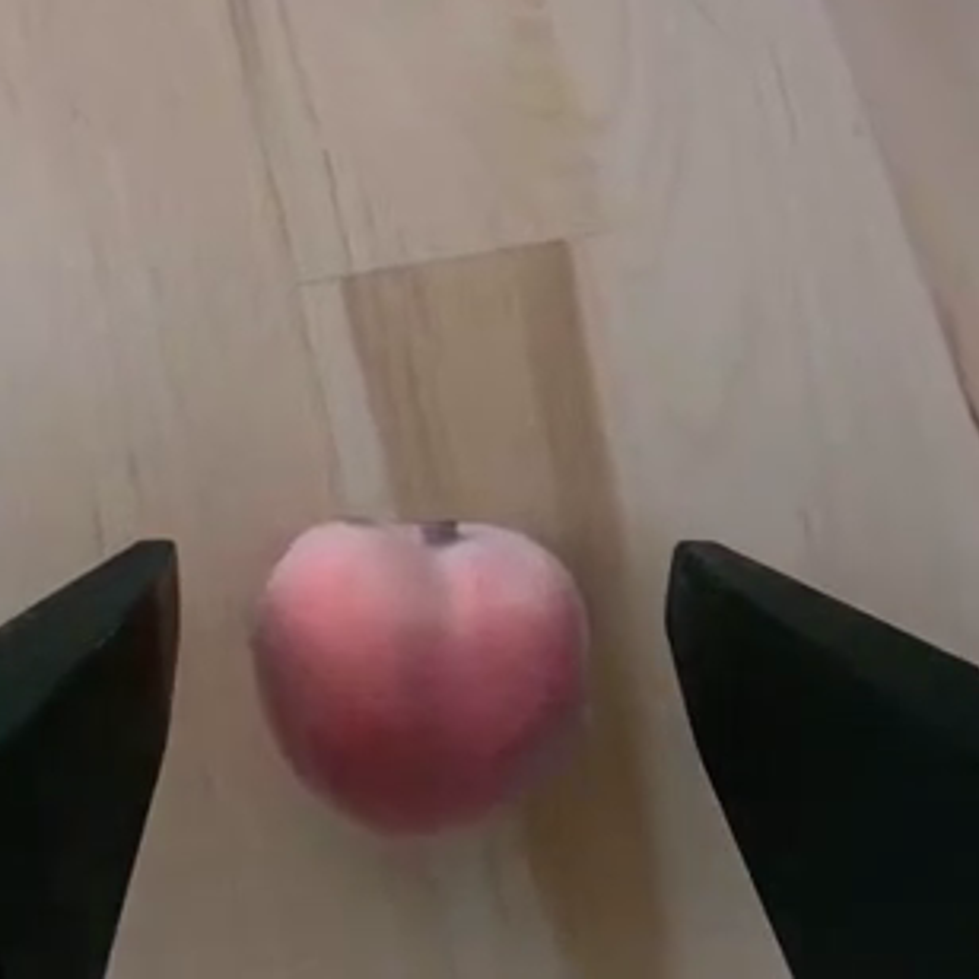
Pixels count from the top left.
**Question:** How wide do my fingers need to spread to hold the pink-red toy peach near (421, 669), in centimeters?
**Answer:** 3.2

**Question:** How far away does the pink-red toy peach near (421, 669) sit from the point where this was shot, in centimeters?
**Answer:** 9.8

